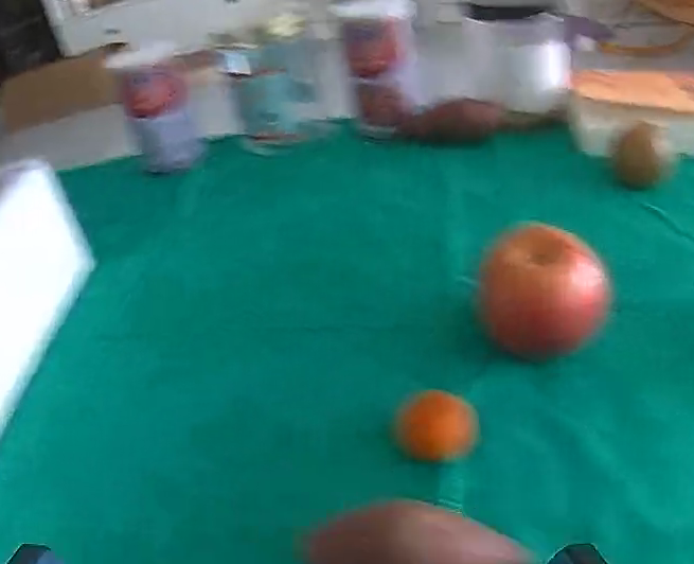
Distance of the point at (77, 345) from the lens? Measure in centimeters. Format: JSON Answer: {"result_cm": 40.4}
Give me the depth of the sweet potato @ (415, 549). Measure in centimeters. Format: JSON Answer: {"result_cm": 22.1}
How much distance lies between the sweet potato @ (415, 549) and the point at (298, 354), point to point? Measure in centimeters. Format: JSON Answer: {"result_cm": 15.6}
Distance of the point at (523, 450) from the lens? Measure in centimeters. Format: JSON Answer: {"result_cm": 27.8}
